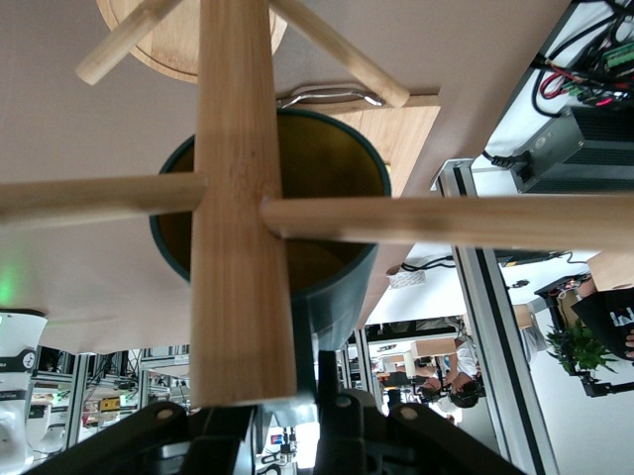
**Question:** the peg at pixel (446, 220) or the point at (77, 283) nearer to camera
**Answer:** the peg at pixel (446, 220)

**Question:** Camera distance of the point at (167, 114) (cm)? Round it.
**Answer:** approx. 40 cm

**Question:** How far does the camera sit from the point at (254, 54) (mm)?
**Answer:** approx. 113 mm

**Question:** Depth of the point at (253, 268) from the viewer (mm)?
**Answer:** approx. 88 mm

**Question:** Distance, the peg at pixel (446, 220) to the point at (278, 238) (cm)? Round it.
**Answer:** approx. 4 cm

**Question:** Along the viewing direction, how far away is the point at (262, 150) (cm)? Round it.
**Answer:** approx. 10 cm

